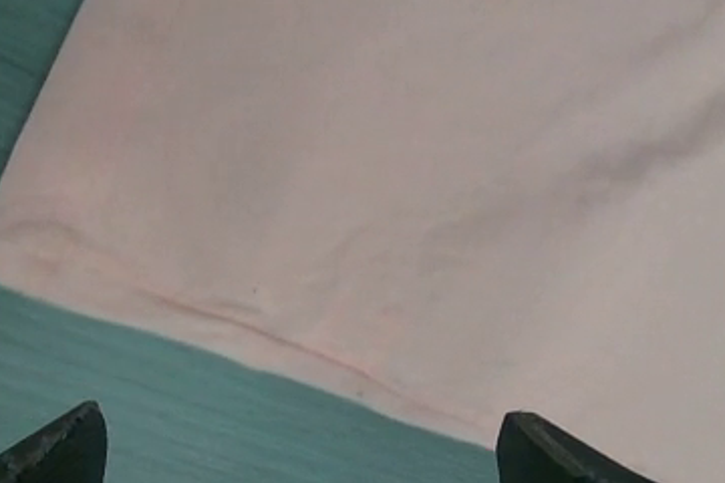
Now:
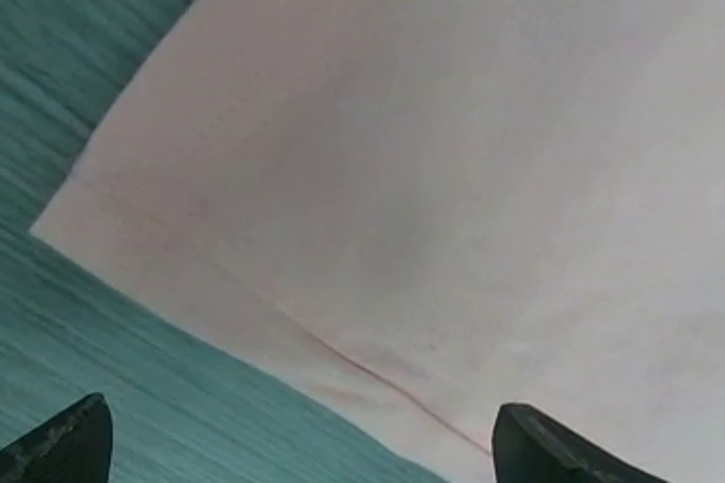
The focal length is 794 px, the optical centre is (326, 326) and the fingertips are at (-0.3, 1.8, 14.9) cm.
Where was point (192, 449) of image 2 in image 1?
[111, 398]
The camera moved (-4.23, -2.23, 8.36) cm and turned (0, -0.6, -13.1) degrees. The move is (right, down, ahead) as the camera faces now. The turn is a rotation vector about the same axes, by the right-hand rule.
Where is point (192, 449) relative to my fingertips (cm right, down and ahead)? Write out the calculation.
In image 1: (111, 398)
Lens distortion: small
Without the rotation = (111, 398) rotated by (0, 0.6, 13.1) degrees = (109, 348)
Shift in y = 348 - 449 = -101 px
Pixels from centre = 348 - 326 = 22 px
Depth = (focal length * move down - pixels from centre * move ahead) / shift = (794 * (-2.23) - 22 * 8.36) / (-101) = (-1770.62 - 183.92) / (-101) = -1954.54 / (-101) = 19.4 cm
Right of the camera = (x - centre x) * depth / focal length = (192 - 326) * 19.4 / 794 = -3.3 cm
Down from the camera = (y - centre y) * depth / focal length = (449 - 326) * 19.4 / 794 = 3.0 cm
Offset = (right, down, depth) - fingertips = (-3.3, 3.0, 19.4) - (-0.3, 1.8, 14.9) = (-3.0, 1.2, 4.5) cm
Would the fingertips close on that exact spot? no
